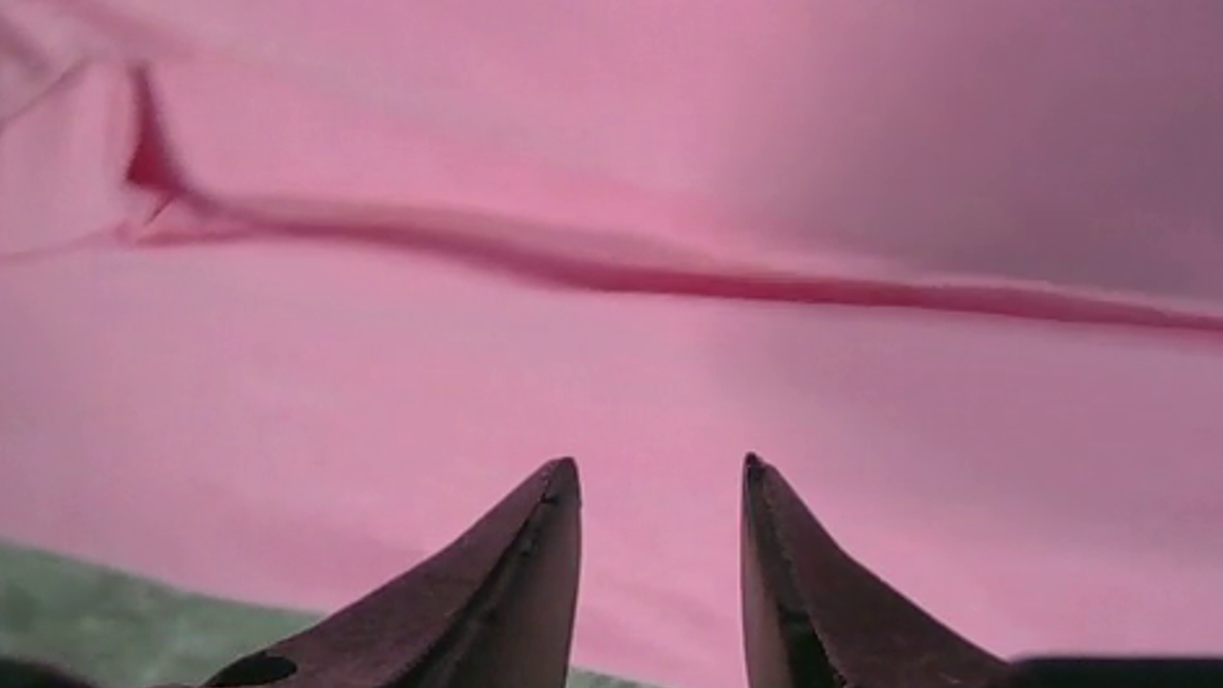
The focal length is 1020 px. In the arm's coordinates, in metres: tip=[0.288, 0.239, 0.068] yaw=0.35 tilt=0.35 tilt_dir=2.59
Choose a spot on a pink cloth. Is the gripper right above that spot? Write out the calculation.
Pink cloth: at (975, 131)
Where the gripper would land: (734, 292)
Gap right in the picture ~ 0.040 m
Gap up in the picture ~ 0.036 m
Picture right, in the arm's axes = (cos(yaw), sin(yaw)) = (cos(0.35), sin(0.35)) = (0.939, 0.343)
Picture up, in the arm's axes = (-sin(yaw), cos(yaw)) = (-0.343, 0.939)
Move = gap right * picture right + gap up * picture up = 0.040 * (0.939, 0.343) + 0.036 * (-0.343, 0.939) = (0.025, 0.048) m
New position = tip + move = (0.288, 0.239) + (0.025, 0.048) = (0.313, 0.287) m
Distance to move = sqrt(0.025**2 + 0.048**2) = 0.054 m
Lined up (within 0.02 m)? 0.054 >= 0.02, so no
